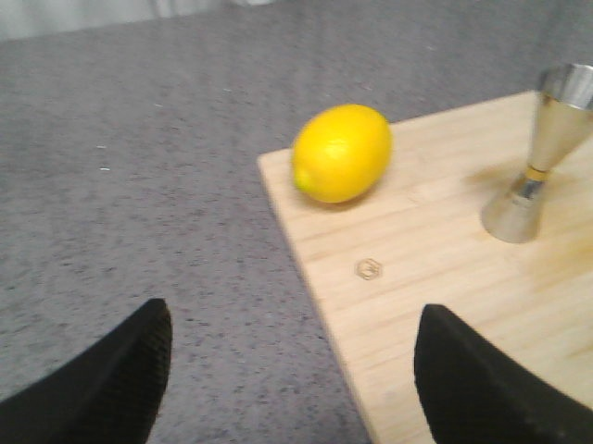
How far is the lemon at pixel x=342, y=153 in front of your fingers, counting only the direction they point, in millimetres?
195 mm.
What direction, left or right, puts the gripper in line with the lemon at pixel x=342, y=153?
Right.
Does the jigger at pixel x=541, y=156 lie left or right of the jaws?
Right.
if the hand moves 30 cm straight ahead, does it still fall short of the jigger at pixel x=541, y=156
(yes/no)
No.
